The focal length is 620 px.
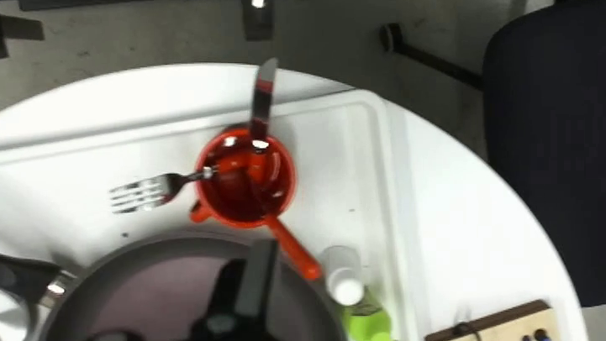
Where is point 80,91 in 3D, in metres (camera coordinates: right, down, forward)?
(-0.213, -0.076, 0.605)

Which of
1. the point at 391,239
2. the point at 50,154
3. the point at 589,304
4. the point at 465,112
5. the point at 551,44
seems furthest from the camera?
the point at 465,112

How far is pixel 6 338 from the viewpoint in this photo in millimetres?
629

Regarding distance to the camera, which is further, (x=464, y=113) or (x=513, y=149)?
(x=464, y=113)

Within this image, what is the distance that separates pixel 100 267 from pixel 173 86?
18.7cm

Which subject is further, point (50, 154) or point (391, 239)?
point (391, 239)

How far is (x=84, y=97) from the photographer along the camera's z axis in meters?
0.61

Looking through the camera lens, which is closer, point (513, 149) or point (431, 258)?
point (431, 258)

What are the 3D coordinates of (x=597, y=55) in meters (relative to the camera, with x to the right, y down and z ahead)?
(0.428, -0.168, 0.887)

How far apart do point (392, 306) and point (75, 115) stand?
1.252 ft

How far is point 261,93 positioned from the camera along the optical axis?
0.50 m

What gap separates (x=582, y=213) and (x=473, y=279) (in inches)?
13.91

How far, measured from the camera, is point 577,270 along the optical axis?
3.102 ft

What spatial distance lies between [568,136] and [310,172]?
476mm

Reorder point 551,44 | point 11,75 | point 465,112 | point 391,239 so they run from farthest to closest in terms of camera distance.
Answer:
1. point 465,112
2. point 11,75
3. point 551,44
4. point 391,239

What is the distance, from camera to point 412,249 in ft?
2.18

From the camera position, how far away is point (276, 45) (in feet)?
4.44

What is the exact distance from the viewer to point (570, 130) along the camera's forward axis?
90.7cm

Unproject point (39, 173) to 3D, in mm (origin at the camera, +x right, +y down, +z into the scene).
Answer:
(-254, 3, 609)

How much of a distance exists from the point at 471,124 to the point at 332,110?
876mm

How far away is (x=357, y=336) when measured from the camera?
575 millimetres

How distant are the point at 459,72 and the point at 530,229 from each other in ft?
2.12

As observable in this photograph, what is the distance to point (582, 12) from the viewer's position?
2.876 ft
